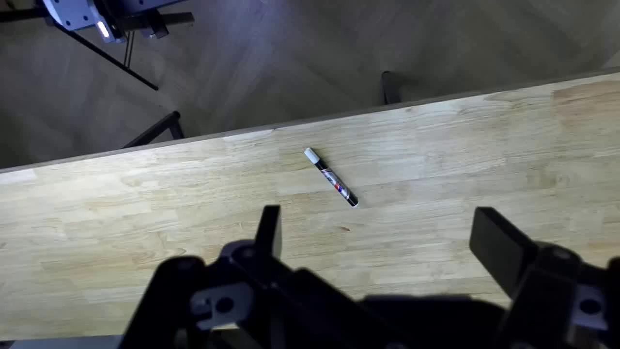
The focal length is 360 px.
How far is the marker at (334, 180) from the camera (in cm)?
67.7
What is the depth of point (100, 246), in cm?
82.5
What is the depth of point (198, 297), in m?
0.10
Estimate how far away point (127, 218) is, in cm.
77.3
